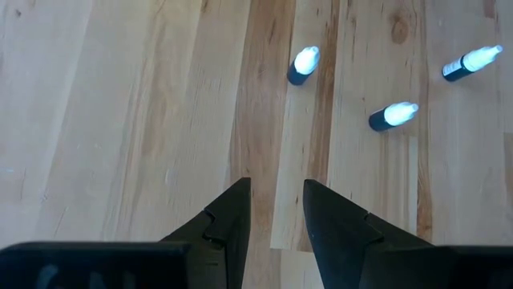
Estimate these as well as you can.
range to the white-capped bottle at (478, 59) from gripper tips (centimetres)	24.4
